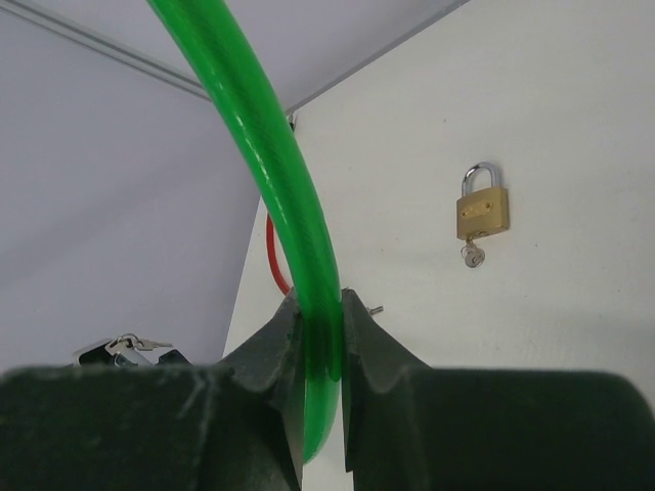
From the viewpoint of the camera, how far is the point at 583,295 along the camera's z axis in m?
0.283

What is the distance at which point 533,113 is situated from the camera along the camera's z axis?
0.355 m

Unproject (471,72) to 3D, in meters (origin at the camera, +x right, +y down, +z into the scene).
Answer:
(0.156, -0.193, 0.433)

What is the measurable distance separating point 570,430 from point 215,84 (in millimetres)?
78

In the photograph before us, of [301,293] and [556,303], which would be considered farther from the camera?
[556,303]

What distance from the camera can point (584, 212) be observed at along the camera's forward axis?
11.68 inches

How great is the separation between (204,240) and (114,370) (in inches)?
35.76

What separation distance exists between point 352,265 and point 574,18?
343mm

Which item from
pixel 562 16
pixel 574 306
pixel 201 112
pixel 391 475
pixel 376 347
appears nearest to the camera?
pixel 391 475

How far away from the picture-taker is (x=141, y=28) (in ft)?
2.367

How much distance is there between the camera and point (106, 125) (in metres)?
0.798

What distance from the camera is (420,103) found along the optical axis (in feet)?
1.626

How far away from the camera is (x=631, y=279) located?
261mm

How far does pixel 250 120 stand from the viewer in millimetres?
82

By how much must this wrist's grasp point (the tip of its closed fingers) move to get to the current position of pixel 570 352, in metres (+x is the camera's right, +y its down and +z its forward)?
(0.173, 0.057, 0.132)

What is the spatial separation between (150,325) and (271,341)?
0.849 m

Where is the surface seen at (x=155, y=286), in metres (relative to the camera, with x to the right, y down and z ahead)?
(-0.372, 0.082, 0.848)

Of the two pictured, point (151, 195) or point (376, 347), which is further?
point (151, 195)

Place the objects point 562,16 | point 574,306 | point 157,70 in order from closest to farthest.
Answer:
point 574,306 < point 562,16 < point 157,70

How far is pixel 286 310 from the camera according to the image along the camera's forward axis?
11.5 cm

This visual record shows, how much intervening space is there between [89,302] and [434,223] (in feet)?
2.300

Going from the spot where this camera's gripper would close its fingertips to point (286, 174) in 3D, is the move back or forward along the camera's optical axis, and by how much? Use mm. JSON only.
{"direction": "back", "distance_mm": 61}

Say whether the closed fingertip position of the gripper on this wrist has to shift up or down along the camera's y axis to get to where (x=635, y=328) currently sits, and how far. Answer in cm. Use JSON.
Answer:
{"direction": "down", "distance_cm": 3.4}

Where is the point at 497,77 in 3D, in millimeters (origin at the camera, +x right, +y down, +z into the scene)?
(171, -173, 400)

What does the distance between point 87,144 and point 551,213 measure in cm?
82.2

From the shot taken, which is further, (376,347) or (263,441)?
(376,347)

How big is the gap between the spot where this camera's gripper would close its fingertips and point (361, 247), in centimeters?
37.7
